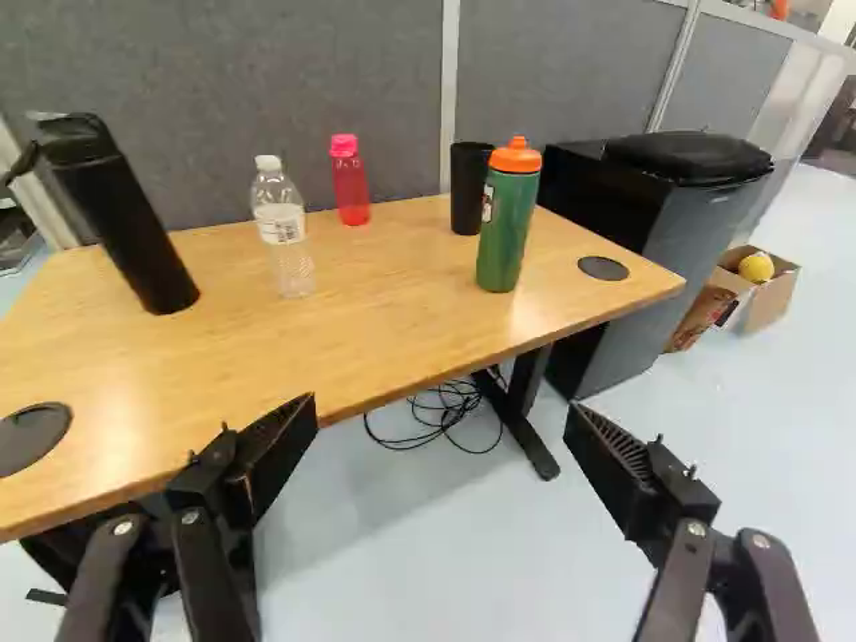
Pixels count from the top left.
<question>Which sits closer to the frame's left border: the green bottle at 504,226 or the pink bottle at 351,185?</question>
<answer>The pink bottle</answer>
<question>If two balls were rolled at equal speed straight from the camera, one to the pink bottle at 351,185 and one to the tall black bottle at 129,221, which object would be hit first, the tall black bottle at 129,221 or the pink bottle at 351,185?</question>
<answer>The tall black bottle</answer>
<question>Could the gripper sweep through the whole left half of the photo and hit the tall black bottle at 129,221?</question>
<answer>Yes</answer>
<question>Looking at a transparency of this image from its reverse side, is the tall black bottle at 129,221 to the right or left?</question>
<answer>Right</answer>
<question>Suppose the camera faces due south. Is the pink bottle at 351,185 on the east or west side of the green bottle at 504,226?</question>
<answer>East</answer>
